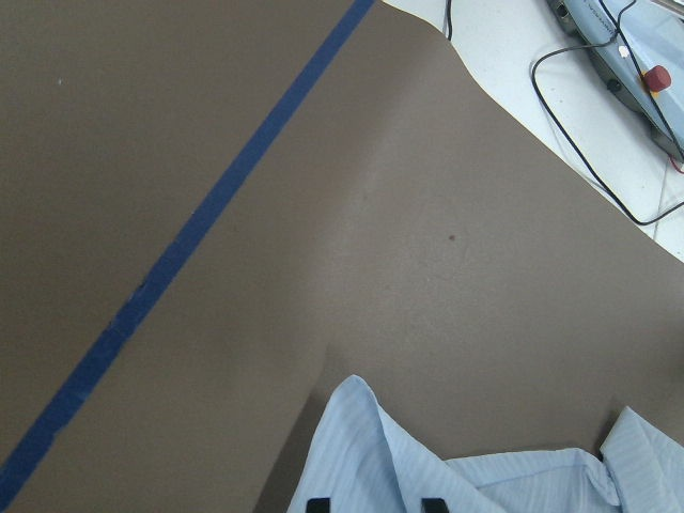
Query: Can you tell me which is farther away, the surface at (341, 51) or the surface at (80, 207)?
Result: surface at (341, 51)
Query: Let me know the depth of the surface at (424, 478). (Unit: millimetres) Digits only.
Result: 217
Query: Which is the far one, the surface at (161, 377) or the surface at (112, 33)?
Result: surface at (112, 33)
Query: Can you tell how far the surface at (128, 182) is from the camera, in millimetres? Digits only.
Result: 220
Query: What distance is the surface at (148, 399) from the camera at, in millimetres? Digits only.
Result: 200
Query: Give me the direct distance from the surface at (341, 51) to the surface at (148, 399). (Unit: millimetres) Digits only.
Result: 217
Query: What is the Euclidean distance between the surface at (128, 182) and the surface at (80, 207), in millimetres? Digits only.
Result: 23
